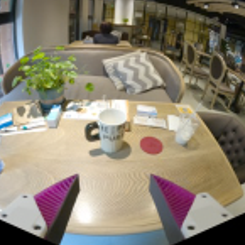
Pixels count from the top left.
(1) Let me know the depth of the grey sofa located at (166, 73). Use mm.
Solution: 1414 millimeters
(2) What's farther from the viewpoint: the potted plant located at (46, 80) or the light wooden table located at (95, 169)?
Solution: the potted plant
(3) Kindly provide the distance between the potted plant located at (46, 80) and the red coaster located at (151, 146). Use mm.
Solution: 502 millimeters
(4) Quick one: the red coaster located at (151, 146) or the spot at (208, 198), which is farther out from the camera?
Solution: the red coaster located at (151, 146)
(5) What's the camera depth reading for the spot at (82, 7), in mm?
Solution: 3391 millimeters
(6) Which one is deeper in the image, the spot at (97, 12) or the spot at (190, 83)?
Solution: the spot at (97, 12)
